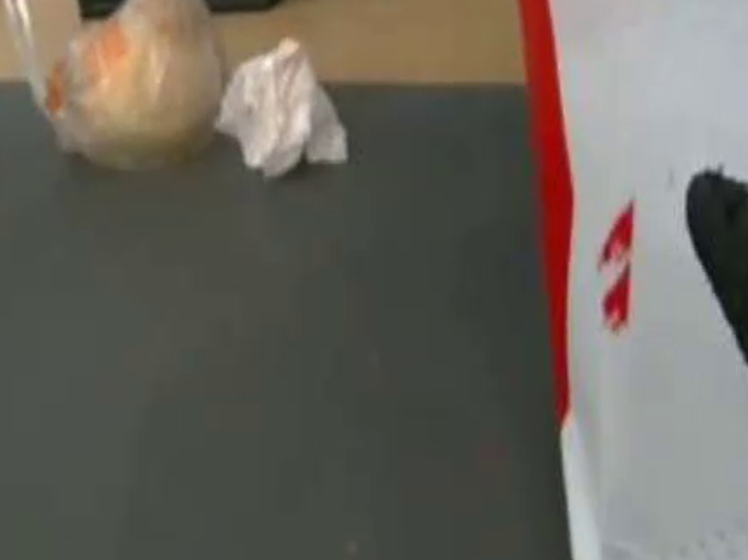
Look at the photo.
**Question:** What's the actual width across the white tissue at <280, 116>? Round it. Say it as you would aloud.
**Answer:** Two inches

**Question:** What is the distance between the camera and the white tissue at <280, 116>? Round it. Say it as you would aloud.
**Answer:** Eighteen inches

